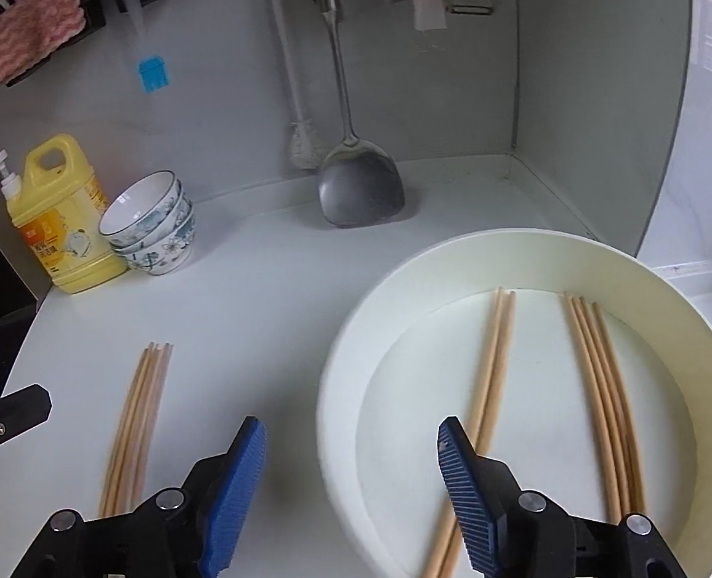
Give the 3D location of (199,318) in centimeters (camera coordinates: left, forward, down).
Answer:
(16.4, 37.4, 2.8)

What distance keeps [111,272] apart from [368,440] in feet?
1.418

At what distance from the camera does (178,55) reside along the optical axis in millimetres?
353

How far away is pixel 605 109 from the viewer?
0.274 metres

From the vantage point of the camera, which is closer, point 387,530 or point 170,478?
point 387,530

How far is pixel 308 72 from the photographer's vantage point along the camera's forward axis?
1.290 feet

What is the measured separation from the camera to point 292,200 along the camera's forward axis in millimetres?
503

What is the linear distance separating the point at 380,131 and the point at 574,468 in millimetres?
424

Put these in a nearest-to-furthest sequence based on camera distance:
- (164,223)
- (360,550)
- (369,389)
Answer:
1. (360,550)
2. (369,389)
3. (164,223)

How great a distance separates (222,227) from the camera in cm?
49.9

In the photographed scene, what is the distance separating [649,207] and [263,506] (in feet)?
1.283

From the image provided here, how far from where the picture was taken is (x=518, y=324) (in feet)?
0.932

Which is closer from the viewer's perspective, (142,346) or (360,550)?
(360,550)

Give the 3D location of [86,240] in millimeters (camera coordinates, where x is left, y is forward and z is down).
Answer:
(350, 404, -75)

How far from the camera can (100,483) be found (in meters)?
0.244

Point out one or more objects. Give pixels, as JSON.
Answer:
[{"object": "basin", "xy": [706, 351]}]

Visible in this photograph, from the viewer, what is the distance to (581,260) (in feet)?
0.902

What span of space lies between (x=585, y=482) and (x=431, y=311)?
177 mm
